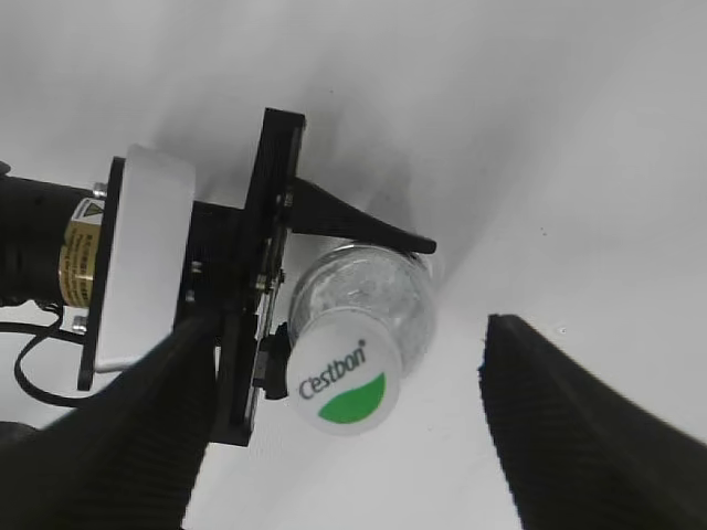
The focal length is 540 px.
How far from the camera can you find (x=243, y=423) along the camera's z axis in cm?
25.0

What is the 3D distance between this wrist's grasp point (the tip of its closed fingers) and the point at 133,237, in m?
0.079

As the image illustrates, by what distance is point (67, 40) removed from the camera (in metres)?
0.321

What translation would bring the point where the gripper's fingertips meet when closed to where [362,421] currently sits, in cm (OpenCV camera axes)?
(0.3, 1.9, 1.7)

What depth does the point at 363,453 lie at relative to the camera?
31.7cm

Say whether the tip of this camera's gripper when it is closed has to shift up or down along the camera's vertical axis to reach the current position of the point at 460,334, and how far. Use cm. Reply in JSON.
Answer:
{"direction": "down", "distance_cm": 2.4}

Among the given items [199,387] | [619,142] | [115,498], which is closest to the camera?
[115,498]

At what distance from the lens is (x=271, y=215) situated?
231mm

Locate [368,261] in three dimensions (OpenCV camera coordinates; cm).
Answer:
(0.5, 0.6, 19.9)

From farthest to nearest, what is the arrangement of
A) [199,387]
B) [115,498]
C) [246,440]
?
[246,440] > [199,387] > [115,498]

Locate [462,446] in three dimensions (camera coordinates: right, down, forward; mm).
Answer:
(60, 114, 307)

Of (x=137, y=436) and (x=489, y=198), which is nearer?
(x=137, y=436)

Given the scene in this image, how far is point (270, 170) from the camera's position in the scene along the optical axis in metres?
0.229

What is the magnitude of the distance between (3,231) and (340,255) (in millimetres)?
136

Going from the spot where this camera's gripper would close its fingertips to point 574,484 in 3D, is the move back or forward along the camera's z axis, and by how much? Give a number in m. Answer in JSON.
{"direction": "back", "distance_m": 0.043}

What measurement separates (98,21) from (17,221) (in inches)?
6.13

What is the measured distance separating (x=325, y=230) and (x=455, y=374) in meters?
0.128

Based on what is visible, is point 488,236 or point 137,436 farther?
point 488,236

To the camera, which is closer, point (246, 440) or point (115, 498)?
point (115, 498)

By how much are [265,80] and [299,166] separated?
5.2cm

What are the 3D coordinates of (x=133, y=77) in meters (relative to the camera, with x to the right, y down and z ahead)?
(-0.130, -0.097, 0.318)

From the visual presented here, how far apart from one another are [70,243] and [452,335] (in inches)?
7.63

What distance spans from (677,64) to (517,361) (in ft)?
0.790

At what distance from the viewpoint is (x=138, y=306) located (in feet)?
0.531

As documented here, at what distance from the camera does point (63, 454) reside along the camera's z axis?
0.070 m

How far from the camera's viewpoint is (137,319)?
6.39 inches

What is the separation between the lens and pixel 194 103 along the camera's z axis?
313mm
